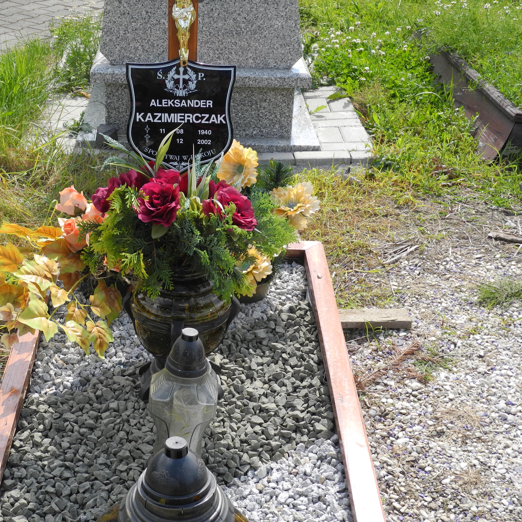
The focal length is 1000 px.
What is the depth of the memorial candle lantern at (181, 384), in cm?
190.1
